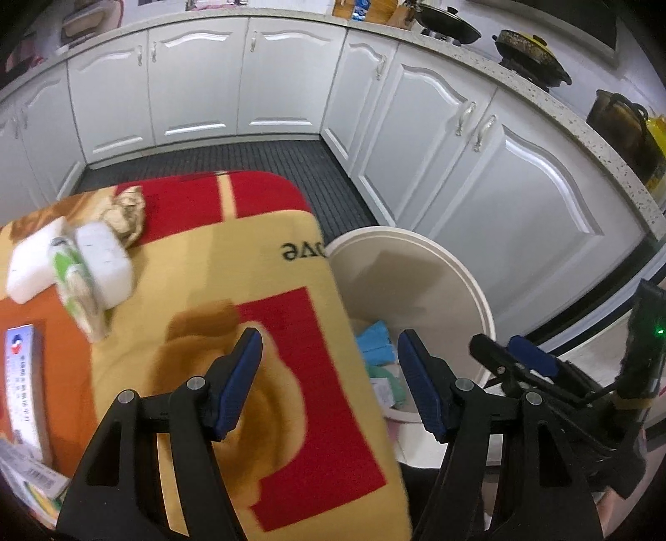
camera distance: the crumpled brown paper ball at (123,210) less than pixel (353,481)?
no

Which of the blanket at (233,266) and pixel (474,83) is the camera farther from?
The more distant is pixel (474,83).

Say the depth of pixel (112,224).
149 mm or so.

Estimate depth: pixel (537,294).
414 mm or so.

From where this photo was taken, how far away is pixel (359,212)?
The camera is 1050 mm from pixel (359,212).

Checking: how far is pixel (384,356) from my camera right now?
Approximately 494 mm.

